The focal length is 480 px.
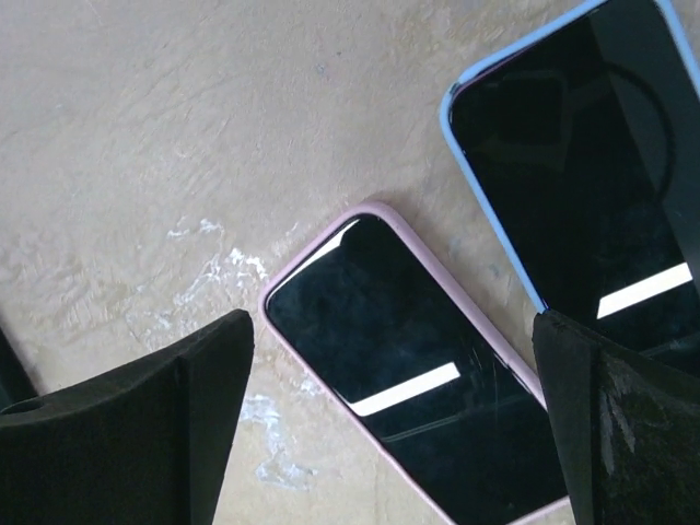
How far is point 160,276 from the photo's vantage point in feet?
0.768

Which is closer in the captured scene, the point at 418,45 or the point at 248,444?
the point at 418,45

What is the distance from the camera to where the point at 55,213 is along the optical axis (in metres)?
0.243

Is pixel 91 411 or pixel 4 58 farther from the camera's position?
pixel 4 58

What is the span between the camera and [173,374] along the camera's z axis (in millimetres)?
100

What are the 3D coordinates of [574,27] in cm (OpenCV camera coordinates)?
(6.8, -7.1, 13.8)

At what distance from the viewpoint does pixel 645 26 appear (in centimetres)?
13.2

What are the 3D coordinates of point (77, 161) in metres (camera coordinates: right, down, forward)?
(-0.123, -0.046, 0.229)

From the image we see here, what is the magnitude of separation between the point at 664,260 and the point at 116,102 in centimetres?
22.4

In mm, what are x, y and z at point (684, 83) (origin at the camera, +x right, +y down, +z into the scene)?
(100, -54, 132)

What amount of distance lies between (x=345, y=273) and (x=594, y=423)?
0.363 feet

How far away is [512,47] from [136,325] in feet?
0.699

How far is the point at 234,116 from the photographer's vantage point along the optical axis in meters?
0.197

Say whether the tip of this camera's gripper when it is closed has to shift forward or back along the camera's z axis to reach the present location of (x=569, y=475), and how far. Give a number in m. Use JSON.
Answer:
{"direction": "back", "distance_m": 0.034}

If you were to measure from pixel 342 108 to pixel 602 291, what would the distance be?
4.55 inches

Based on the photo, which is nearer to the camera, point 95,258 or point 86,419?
point 86,419

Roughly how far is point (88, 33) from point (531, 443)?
0.811 feet

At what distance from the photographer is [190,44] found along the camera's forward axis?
7.61 inches

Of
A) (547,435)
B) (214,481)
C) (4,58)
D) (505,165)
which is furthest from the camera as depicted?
(4,58)

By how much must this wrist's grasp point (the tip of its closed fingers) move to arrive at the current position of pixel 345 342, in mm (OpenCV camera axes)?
(-15, 16, 50)

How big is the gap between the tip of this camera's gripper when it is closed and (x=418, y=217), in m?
0.051

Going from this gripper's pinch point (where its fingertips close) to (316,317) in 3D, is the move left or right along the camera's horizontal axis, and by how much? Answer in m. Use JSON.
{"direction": "left", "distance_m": 0.027}

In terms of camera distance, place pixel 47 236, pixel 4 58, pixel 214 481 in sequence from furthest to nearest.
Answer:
pixel 47 236 → pixel 4 58 → pixel 214 481

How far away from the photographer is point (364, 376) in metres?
0.200

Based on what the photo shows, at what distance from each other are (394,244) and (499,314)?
2.02 inches

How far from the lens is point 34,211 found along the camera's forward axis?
24.7cm

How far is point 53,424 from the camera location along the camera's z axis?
68 millimetres
